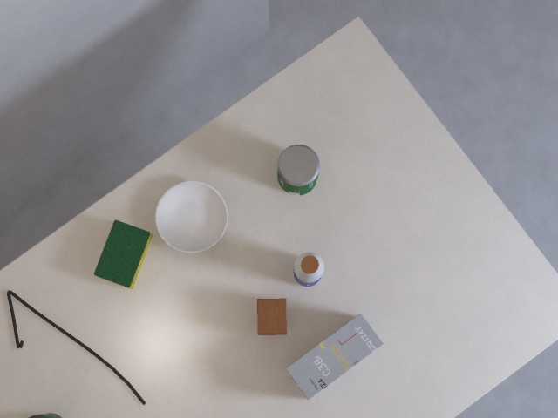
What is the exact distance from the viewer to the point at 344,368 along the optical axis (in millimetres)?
1893

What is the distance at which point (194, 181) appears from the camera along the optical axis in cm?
201.0

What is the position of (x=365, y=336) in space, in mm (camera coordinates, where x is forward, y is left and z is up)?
(1901, -148, -217)

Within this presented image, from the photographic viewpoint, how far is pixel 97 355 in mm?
1985

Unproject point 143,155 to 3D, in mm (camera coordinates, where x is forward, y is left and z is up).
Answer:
(2963, 359, 142)

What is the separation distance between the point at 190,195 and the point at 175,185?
35mm

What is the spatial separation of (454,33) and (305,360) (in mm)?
1401

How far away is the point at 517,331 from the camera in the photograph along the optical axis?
199.6cm

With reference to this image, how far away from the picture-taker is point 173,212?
2.023 m

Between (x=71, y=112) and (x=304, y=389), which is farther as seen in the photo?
(x=71, y=112)

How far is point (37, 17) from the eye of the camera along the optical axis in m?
1.974

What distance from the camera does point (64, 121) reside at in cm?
256.6

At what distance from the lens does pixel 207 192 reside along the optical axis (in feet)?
6.622

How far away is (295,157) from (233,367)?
0.392 meters

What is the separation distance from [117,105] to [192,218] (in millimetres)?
786

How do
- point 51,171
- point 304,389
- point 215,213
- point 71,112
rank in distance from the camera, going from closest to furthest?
point 304,389 < point 215,213 < point 71,112 < point 51,171

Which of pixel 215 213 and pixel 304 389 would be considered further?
pixel 215 213
